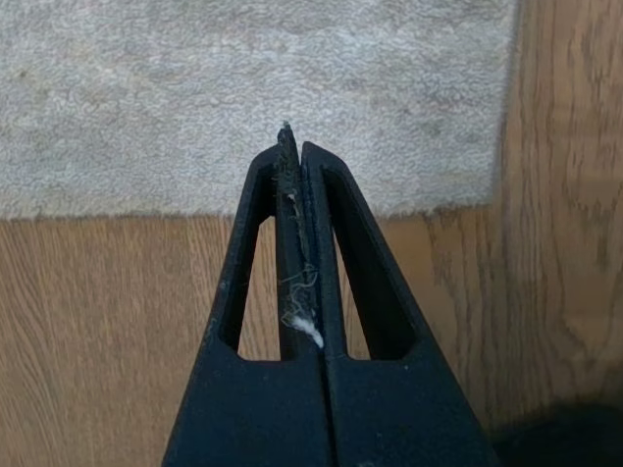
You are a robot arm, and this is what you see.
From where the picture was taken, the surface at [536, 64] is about 45.3 centimeters away.
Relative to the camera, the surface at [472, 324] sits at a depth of 54.2 centimeters.
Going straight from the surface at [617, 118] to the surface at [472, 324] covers 19.2 centimeters.
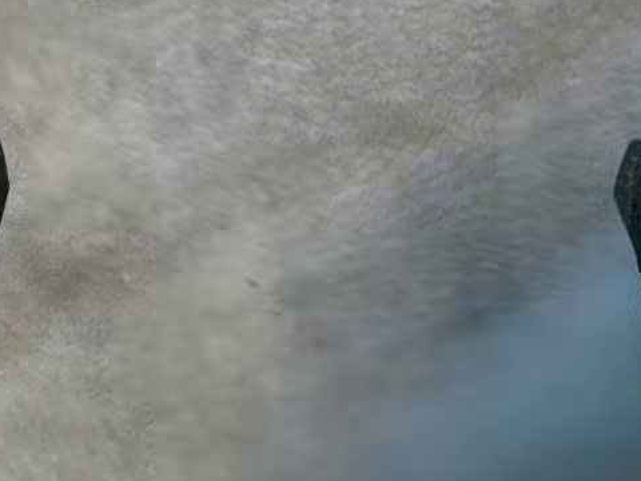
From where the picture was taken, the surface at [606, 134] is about 34.4 centimeters away.
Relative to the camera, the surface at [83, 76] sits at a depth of 33.2 centimeters.
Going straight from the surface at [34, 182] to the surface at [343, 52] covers 13.4 centimeters.
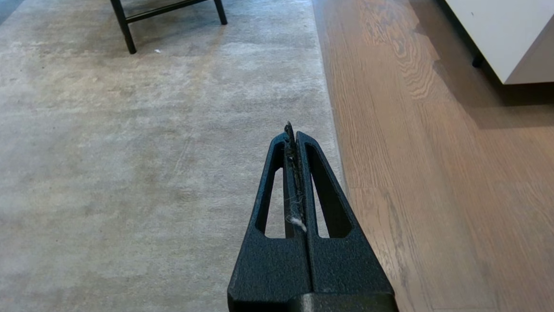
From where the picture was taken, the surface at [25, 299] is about 69.5 centimeters away.
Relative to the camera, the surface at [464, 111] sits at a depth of 98.4 centimeters.
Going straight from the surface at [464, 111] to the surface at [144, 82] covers 108.2 centimeters.
